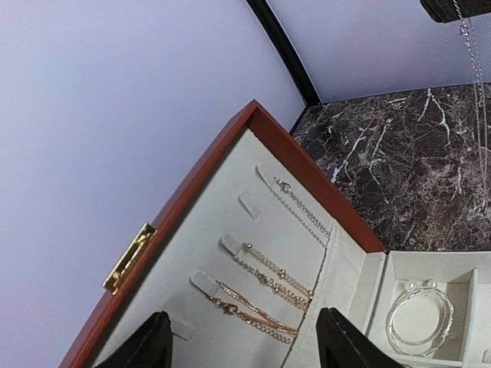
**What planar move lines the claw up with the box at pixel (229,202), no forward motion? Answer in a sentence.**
Lining the jaws up with the box at pixel (229,202) requires a translation of 0.8 centimeters to the left and 1.8 centimeters up.

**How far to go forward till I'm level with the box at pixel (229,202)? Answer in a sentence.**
The remaining forward travel before the fingers are even with the box at pixel (229,202) is 6.8 centimeters.

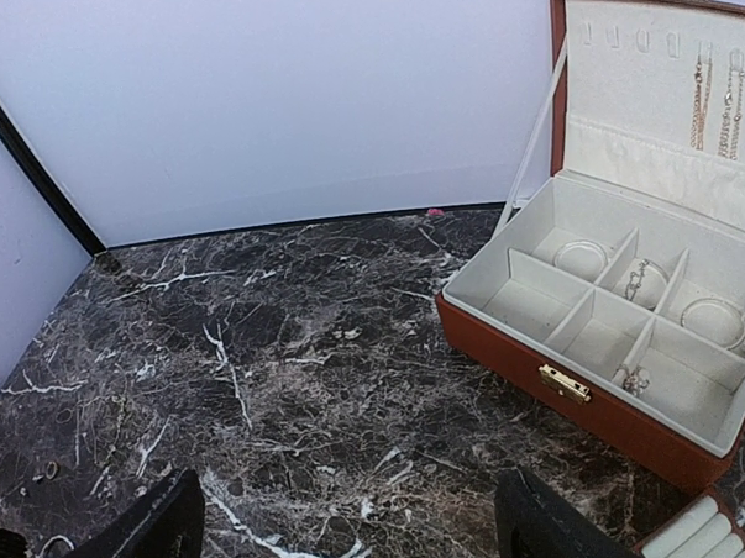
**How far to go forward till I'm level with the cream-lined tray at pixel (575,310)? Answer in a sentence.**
The remaining forward travel before the fingers are even with the cream-lined tray at pixel (575,310) is 17.7 centimeters.

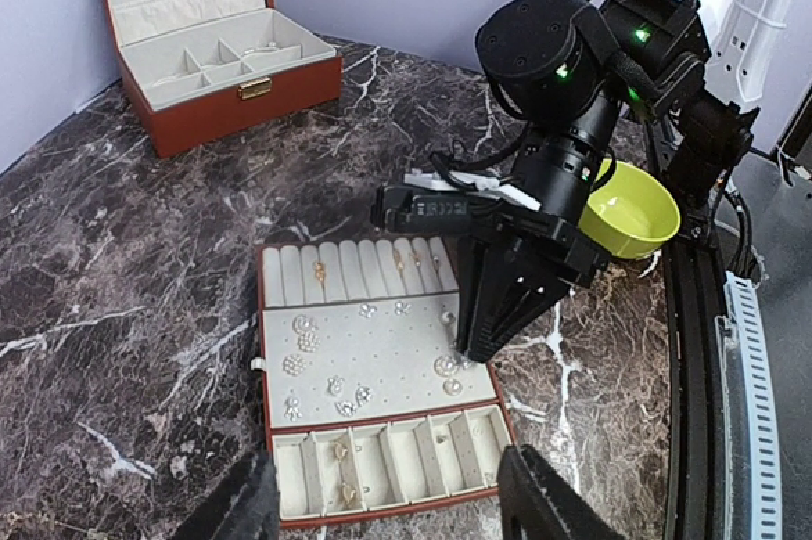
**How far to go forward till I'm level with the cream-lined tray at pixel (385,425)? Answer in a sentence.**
The remaining forward travel before the fingers are even with the cream-lined tray at pixel (385,425) is 13.9 centimeters.

